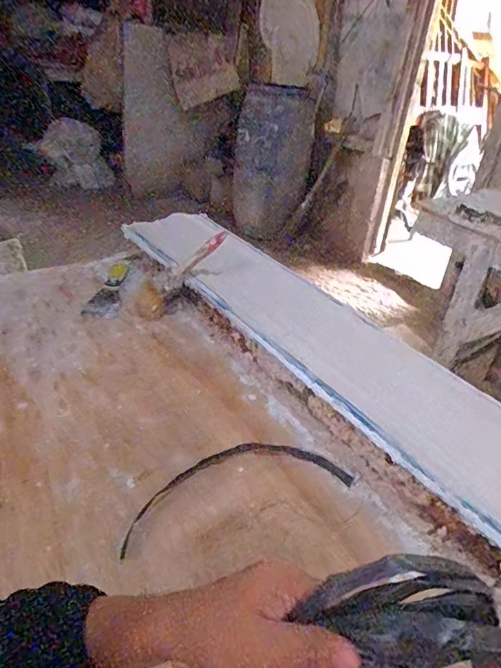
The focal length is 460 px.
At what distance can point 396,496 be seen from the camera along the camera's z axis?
53.7cm

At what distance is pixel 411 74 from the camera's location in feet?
7.454

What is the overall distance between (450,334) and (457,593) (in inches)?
55.35

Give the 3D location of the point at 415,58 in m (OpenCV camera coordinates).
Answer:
(0.802, -1.340, 2.257)

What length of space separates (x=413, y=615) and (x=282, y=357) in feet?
1.398

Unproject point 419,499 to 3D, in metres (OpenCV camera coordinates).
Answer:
(0.189, 0.185, 0.518)

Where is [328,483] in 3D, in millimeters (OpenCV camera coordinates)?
(91, 173, 539)

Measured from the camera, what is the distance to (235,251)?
0.834 metres

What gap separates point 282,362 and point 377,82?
234.8 centimetres

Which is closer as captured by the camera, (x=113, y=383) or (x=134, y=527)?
(x=134, y=527)

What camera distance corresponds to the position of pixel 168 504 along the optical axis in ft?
1.611

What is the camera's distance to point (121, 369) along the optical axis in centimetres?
67.3

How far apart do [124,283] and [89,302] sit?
0.079 metres

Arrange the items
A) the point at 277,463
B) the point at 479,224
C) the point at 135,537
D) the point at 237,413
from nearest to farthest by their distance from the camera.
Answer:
1. the point at 135,537
2. the point at 277,463
3. the point at 237,413
4. the point at 479,224

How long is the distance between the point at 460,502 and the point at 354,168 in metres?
2.509

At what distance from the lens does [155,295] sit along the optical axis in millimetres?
801

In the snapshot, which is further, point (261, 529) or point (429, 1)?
point (429, 1)

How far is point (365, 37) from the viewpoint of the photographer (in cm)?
243.1

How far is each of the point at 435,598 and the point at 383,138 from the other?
104.32 inches

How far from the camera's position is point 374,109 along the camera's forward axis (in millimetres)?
2499

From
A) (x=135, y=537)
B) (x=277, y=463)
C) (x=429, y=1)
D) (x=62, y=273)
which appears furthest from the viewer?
(x=429, y=1)

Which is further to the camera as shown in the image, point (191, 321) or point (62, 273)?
point (62, 273)

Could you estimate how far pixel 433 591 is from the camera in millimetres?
235
